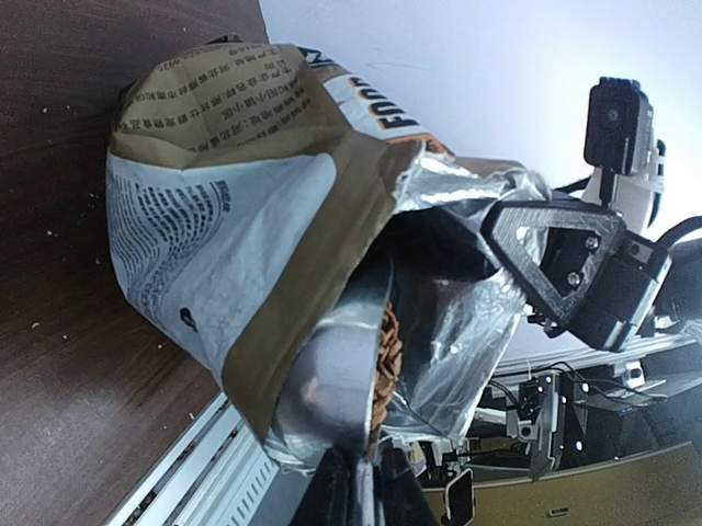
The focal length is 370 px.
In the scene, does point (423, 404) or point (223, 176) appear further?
point (423, 404)

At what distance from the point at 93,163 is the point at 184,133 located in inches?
5.27

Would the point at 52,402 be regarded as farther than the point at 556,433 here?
No

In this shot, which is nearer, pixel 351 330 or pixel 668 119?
pixel 351 330

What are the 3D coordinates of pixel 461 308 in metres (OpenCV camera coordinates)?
(0.050, 0.017, 0.181)

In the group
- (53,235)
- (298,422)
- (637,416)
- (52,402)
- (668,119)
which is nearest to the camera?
(298,422)

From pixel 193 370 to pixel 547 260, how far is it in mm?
291

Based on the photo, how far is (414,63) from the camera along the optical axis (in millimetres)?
573

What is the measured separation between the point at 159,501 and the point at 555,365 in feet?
2.23

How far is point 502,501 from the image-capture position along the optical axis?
2308mm

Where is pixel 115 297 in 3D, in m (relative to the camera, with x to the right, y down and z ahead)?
(-0.181, 0.017, 0.232)

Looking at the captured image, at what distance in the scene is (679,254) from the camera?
18.2 cm

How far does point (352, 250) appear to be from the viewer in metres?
0.10

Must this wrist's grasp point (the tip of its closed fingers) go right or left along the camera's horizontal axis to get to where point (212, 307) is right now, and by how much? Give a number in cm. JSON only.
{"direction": "left", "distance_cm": 5.0}

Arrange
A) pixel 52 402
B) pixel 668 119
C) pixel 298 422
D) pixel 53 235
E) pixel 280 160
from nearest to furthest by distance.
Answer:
pixel 298 422
pixel 280 160
pixel 52 402
pixel 53 235
pixel 668 119

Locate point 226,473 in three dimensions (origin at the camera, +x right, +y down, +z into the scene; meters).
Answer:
(-0.127, 0.190, 0.300)

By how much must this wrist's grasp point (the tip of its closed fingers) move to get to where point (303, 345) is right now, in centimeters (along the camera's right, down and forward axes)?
(-1.6, -3.4, 0.3)

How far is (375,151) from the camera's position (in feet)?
0.38

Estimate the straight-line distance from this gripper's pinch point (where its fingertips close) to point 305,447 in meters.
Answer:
0.02

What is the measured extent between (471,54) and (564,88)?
176 mm

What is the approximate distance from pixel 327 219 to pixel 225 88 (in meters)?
0.12

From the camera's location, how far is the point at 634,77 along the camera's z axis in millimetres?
481

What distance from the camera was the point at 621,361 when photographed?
0.63 meters

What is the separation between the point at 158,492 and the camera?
22.2 cm

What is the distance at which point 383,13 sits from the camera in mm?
551

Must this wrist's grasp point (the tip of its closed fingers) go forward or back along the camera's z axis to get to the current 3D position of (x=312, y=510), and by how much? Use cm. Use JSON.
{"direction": "back", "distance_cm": 3.0}
